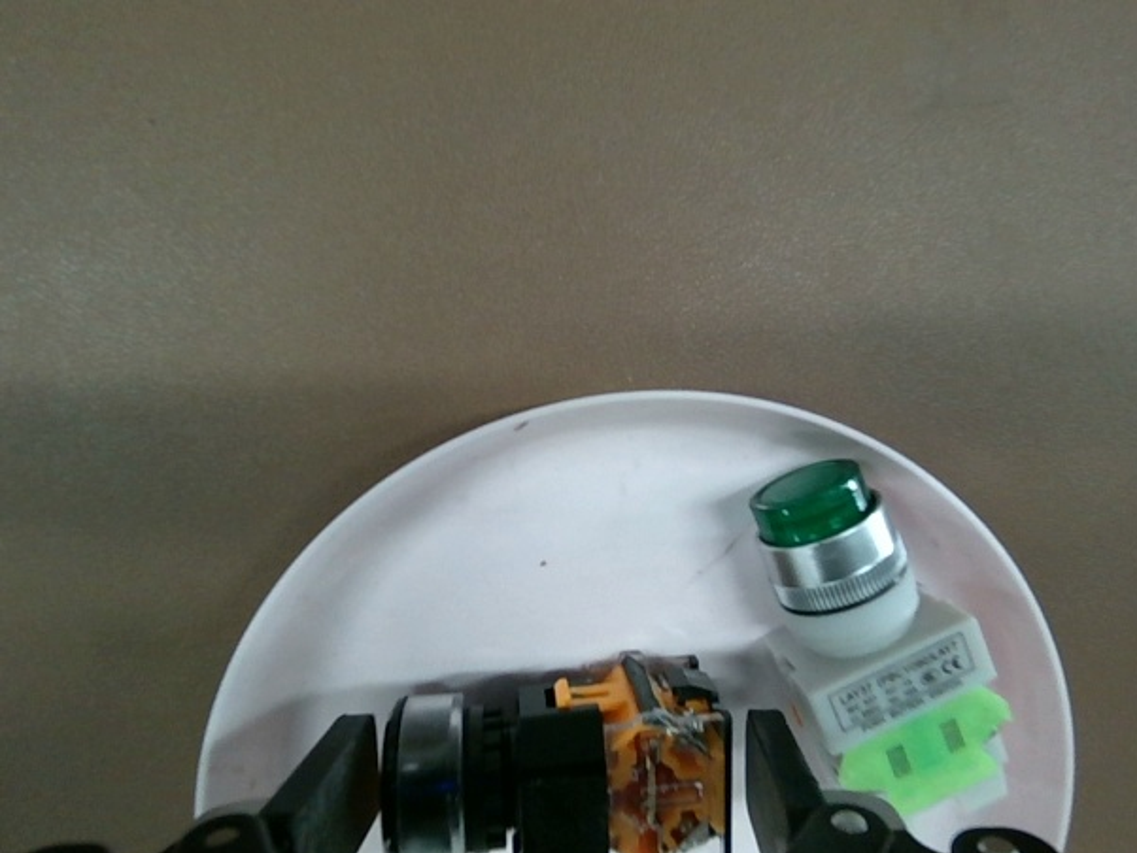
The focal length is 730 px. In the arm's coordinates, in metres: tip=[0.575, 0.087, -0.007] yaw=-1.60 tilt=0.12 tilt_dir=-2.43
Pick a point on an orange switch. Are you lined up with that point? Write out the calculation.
Orange switch: pixel (567, 789)
Spot straight below the gripper: (564, 737)
Offset right in the image ≈ 0.000 m
Offset up in the image ≈ 0.004 m
Image right, in the arm's axes = (cos(yaw), sin(yaw)) = (cos(-1.60), sin(-1.60)) = (-0.029, -1.000)
Image up, in the arm's axes = (-sin(yaw), cos(yaw)) = (1.000, -0.029)
Move = offset right × image right + offset up × image up = 0.000 × (-0.029, -1.000) + 0.004 × (1.000, -0.029) = (0.004, 0.000) m
Goal = tip + move = (0.575, 0.087) + (0.004, 0.000) = (0.579, 0.087) m
Length of the move = √(0.004² + 0.000²) = 0.004 m
Lined up (within 0.02 m)? 0.004 < 0.02, so yes
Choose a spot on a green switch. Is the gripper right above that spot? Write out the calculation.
Green switch: pixel (860, 633)
Spot straight below the gripper: (564, 737)
Offset right in the image ≈ 0.057 m
Offset up in the image ≈ 0.031 m
Image right, in the arm's axes = (cos(yaw), sin(yaw)) = (cos(-1.60), sin(-1.60)) = (-0.029, -1.000)
Image up, in the arm's axes = (-sin(yaw), cos(yaw)) = (1.000, -0.029)
Move = offset right × image right + offset up × image up = 0.057 × (-0.029, -1.000) + 0.031 × (1.000, -0.029) = (0.029, -0.058) m
Goal = tip + move = (0.575, 0.087) + (0.029, -0.058) = (0.604, 0.029) m
Length of the move = √(0.029² + (-0.058)²) = 0.065 m
Lined up (within 0.02 m)? 0.065 ≥ 0.02, so no
